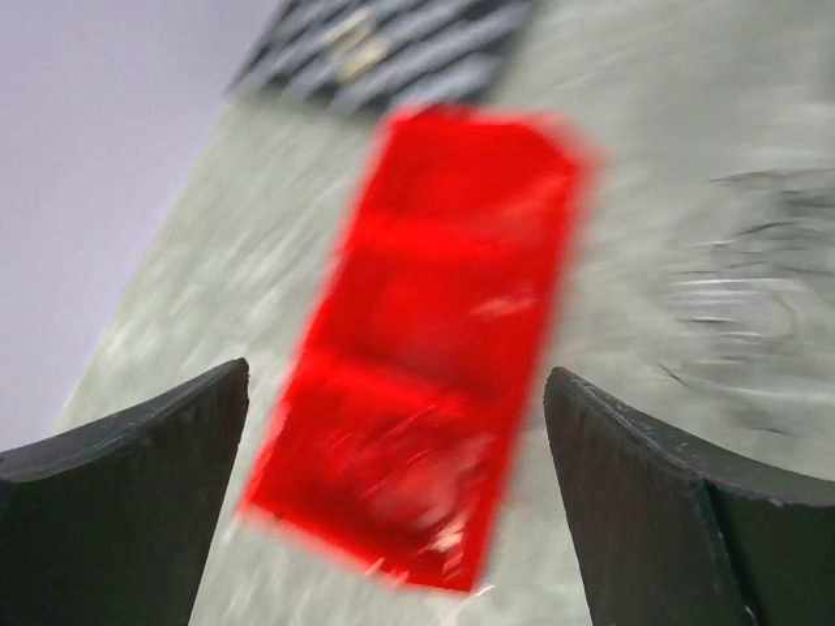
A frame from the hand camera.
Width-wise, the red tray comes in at 17.3 cm.
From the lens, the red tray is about 43.6 cm away.
